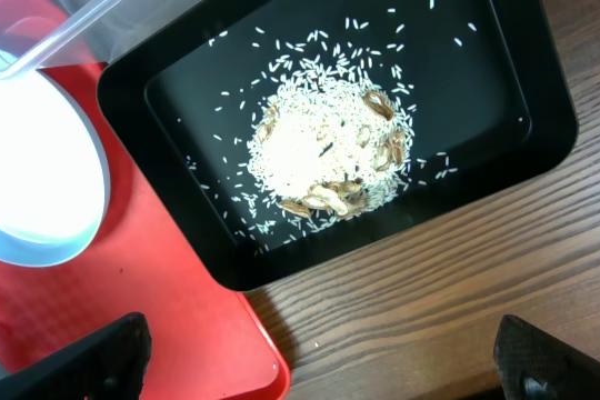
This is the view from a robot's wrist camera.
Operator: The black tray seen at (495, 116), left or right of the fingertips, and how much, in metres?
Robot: 0.120 metres to the right.
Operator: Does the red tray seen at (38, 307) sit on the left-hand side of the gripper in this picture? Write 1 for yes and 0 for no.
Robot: 1
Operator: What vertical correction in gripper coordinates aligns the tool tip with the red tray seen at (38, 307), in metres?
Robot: 0.182 metres down.
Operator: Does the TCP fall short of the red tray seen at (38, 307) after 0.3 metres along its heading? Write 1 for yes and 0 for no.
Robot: 0
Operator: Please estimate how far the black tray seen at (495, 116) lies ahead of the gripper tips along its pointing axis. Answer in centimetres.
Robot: 18.2 centimetres.
